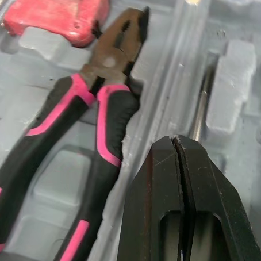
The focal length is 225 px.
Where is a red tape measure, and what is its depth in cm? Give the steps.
Position in the image: (57, 13)
Edges: (4, 17), (106, 17)
Size in pixels = 106 - 4 = 102 px
Physical size ≈ 6.5 cm
Depth = focal length * physical size / size in pixels = 225 * 6.5 / 102 = 14.3 cm
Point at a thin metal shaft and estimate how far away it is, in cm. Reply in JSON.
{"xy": [201, 111], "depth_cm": 12.3}
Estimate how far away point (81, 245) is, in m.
0.093
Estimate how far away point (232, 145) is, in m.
0.121
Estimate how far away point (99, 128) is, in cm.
11.2
